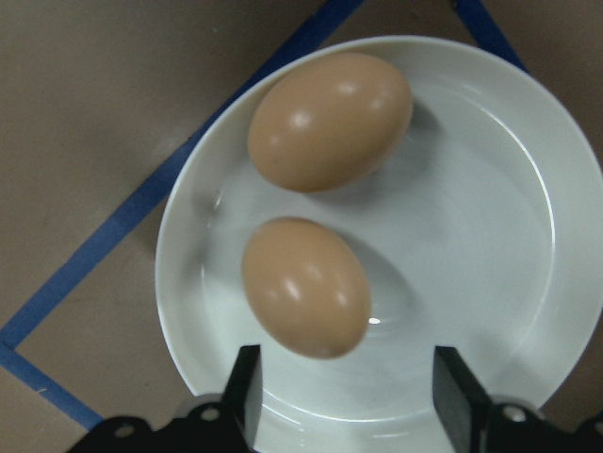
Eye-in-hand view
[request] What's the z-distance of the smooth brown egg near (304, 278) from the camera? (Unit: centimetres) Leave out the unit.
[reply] 14.8
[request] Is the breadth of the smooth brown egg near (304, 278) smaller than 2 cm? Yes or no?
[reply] No.
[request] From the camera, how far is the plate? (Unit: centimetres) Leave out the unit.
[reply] 18.6
